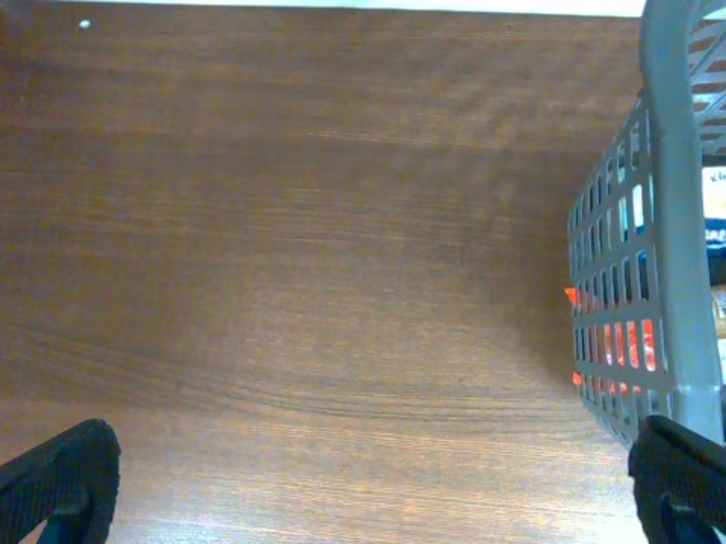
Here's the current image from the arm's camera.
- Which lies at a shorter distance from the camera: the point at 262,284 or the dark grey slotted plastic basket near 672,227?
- the dark grey slotted plastic basket near 672,227
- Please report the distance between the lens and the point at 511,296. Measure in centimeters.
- 45.6 cm
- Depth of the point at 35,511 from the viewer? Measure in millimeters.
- 72 mm
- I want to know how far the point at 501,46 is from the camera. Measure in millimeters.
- 494 mm
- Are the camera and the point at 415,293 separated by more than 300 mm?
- yes
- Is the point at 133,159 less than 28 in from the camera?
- yes
